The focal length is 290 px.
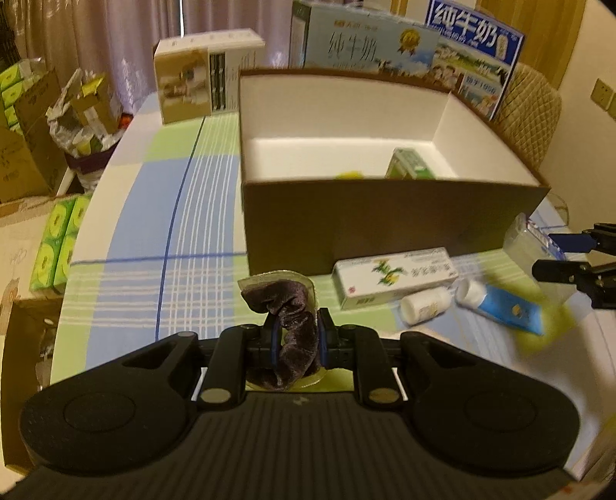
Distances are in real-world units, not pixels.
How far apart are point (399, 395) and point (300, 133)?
16.32 inches

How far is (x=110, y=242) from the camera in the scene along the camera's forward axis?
0.279 m

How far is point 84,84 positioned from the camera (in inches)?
27.06

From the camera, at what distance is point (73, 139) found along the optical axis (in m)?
0.686

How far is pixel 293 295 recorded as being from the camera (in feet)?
0.438

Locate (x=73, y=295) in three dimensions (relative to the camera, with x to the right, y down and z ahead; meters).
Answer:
(-0.243, 0.054, 0.233)

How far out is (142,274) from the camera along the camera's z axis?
261 millimetres

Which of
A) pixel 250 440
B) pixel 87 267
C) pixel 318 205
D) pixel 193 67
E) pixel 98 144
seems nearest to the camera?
pixel 250 440

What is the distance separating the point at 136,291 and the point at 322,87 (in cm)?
34.8

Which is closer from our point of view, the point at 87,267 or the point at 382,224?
the point at 382,224

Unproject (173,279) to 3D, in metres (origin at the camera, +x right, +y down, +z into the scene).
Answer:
(-0.126, 0.034, 0.263)

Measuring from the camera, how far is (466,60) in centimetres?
46.0

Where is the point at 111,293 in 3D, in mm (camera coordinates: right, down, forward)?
(-193, 49, 243)

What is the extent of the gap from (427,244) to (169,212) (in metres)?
0.289

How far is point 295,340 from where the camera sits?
0.422ft

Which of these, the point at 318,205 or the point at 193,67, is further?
the point at 193,67

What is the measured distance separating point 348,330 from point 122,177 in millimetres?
384

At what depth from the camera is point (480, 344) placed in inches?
9.54

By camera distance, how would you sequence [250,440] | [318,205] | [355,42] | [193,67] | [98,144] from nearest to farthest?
[250,440] → [318,205] → [193,67] → [355,42] → [98,144]

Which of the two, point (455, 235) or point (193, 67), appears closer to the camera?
point (455, 235)

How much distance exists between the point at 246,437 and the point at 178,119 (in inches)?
19.89

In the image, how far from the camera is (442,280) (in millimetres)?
262

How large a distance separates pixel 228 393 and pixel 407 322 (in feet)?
0.732
